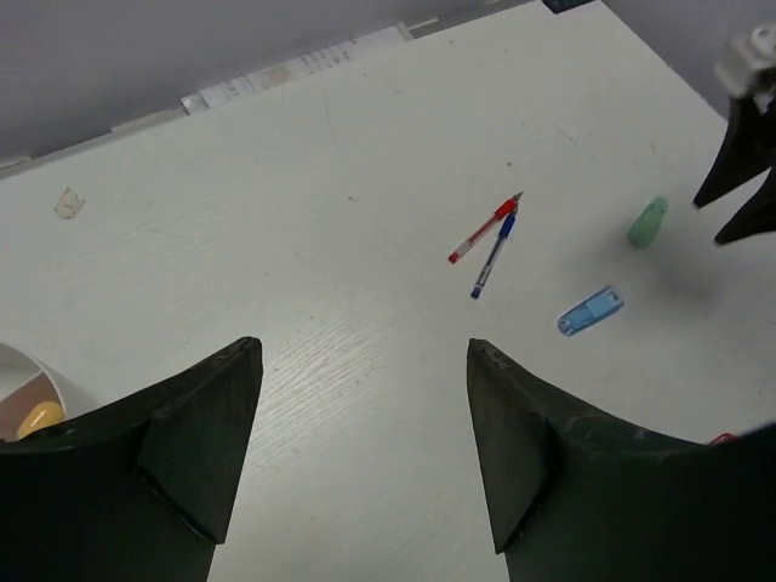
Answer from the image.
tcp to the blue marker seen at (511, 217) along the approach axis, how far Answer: 0.328 meters
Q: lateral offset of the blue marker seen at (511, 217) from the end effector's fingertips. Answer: 0.152 meters to the right
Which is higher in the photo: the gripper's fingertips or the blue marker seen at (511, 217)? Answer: the blue marker seen at (511, 217)
